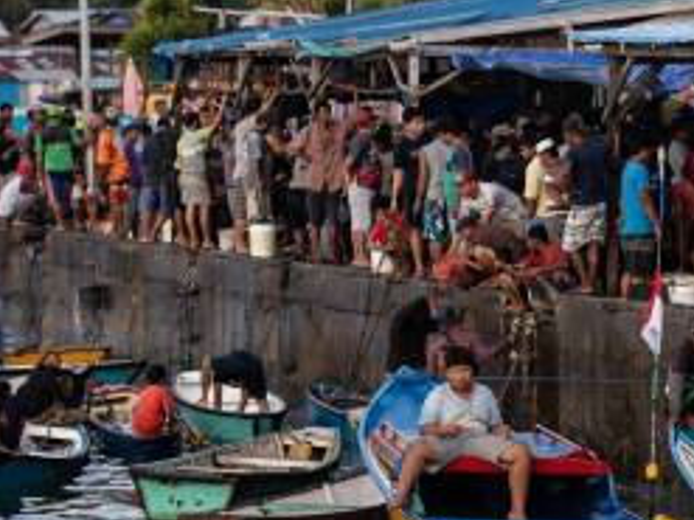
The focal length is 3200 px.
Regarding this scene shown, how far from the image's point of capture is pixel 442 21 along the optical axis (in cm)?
3981

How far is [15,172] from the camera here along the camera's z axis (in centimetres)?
5226

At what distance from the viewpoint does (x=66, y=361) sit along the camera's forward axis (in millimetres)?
39011

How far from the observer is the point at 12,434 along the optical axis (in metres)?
31.9

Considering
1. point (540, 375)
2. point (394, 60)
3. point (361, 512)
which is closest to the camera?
point (361, 512)

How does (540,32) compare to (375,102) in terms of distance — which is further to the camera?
(375,102)

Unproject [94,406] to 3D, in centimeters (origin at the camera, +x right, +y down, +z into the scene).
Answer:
(-276, 160, 3514)

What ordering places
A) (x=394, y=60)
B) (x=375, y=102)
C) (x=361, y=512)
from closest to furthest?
(x=361, y=512), (x=394, y=60), (x=375, y=102)

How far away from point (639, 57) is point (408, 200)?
4877 millimetres

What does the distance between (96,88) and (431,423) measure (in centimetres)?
5360

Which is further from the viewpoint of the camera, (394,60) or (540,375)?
(394,60)

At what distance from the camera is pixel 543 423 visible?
107 feet

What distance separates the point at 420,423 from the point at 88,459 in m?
7.80

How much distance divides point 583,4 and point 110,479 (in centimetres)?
904

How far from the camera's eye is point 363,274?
37.2 meters

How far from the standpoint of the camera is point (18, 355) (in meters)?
39.6

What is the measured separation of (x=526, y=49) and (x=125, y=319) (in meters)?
9.83

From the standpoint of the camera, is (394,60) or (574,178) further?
(394,60)

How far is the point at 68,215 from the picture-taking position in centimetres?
5024

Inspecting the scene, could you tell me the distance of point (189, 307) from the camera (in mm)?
42610

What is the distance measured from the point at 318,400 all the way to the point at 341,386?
542cm

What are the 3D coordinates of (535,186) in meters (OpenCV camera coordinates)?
(2.01, -0.78, 34.25)

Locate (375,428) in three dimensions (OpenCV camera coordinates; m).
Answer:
(0.24, 1.44, 27.27)
